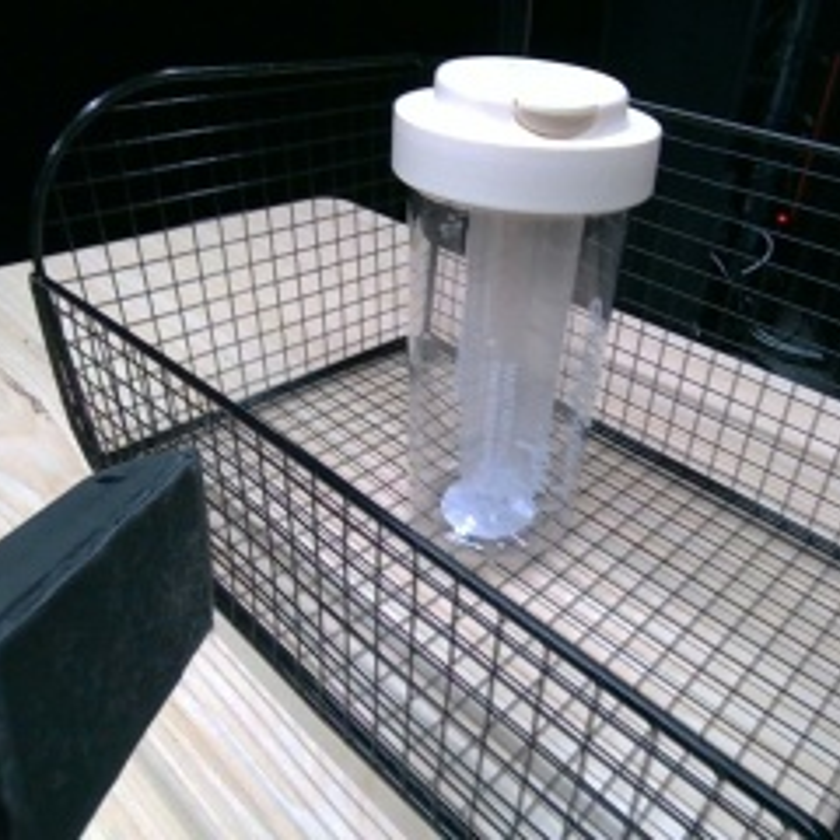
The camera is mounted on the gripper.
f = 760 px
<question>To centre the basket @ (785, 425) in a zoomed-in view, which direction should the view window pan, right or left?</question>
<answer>right</answer>
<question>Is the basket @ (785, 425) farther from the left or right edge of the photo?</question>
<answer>left</answer>
